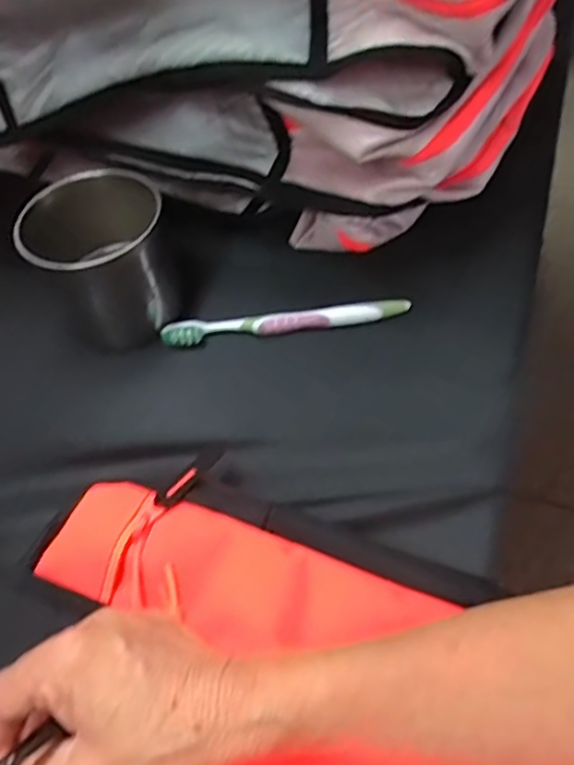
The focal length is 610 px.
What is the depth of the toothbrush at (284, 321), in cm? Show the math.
Edge pixels: (159, 337), (407, 311)
Physical span parallel to the image plane ≈ 18.9 cm
Apparent span = √((407 - 159)² + (337 - 311)²) = 249 px
Depth = focal length · physical span / apparent span = 610 · 18.9 / 249 = 46.3 cm
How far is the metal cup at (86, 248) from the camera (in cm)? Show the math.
Edge pixels: (102, 168), (102, 348)
Physical span parallel to the image plane ≈ 13.5 cm
Apparent span = 348 - 168 = 180 px
Depth = focal length · physical span / apparent span = 610 · 13.5 / 180 = 45.8 cm
